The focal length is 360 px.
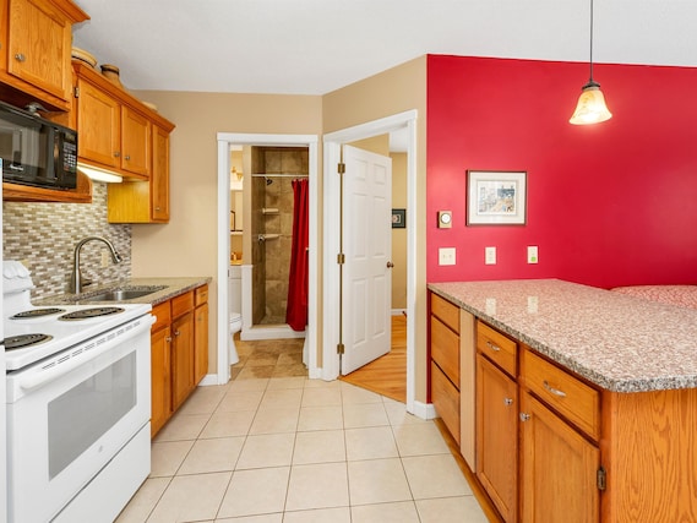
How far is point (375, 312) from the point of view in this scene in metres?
3.46

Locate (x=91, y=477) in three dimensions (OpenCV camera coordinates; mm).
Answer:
(-982, 827, 1427)

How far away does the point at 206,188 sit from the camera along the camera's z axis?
304 cm

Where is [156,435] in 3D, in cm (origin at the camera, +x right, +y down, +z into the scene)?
(-118, 107, 227)

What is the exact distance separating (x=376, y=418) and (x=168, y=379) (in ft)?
4.47

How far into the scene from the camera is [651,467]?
0.83 meters

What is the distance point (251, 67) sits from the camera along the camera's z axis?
261cm

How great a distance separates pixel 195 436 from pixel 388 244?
2.26m

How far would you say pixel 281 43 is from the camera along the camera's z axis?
2.28 meters

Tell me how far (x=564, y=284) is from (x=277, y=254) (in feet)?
11.4

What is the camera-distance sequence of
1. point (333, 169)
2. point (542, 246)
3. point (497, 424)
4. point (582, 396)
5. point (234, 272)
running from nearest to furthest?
point (582, 396), point (497, 424), point (542, 246), point (333, 169), point (234, 272)

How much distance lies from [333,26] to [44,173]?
1.63 m

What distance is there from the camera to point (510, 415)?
132 centimetres

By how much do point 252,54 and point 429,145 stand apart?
132 cm

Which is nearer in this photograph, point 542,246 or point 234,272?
point 542,246

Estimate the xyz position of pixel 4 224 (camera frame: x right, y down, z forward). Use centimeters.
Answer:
(-170, -18, 187)

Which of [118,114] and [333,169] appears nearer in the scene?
[118,114]

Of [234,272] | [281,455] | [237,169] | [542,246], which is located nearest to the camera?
[281,455]

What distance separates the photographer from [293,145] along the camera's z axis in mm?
3093

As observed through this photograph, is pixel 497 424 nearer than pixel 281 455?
Yes

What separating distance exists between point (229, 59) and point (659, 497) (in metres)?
3.00

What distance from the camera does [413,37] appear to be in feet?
7.09

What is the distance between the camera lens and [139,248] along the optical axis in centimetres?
304
